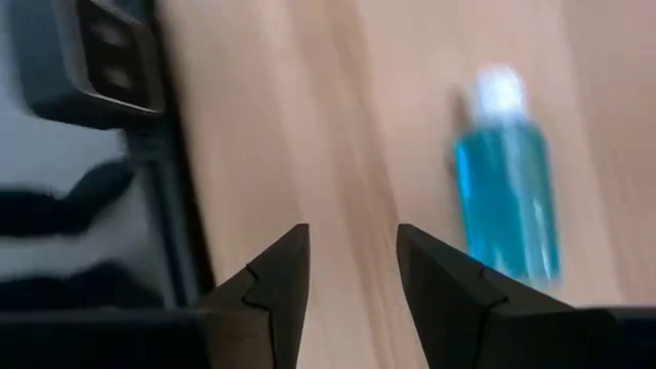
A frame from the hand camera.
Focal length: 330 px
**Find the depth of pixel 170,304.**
Approx. 0.169 meters

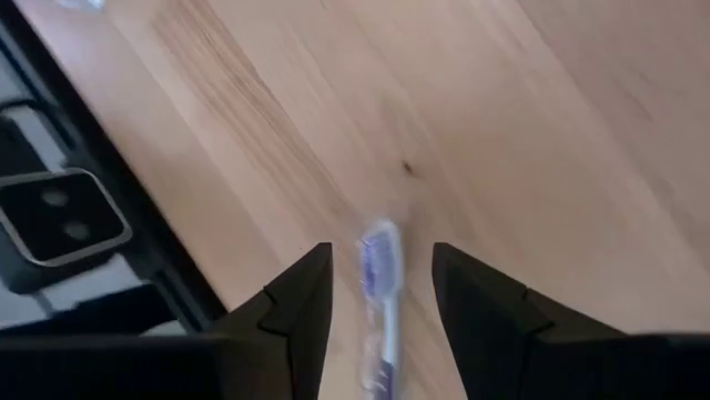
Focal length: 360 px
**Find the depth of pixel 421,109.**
Approx. 0.139 meters

